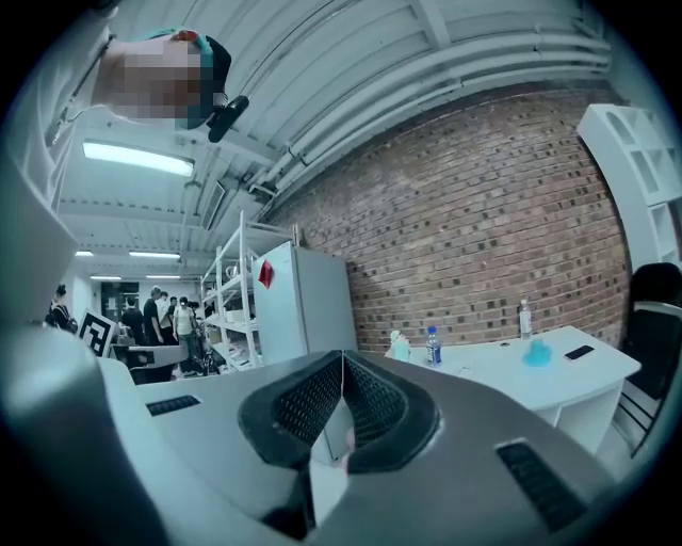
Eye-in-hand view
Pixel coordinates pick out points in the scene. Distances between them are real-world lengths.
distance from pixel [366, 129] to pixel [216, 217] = 237.0 centimeters
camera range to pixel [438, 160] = 89.6 centimeters
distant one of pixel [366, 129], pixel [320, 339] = Pixel [366, 129]
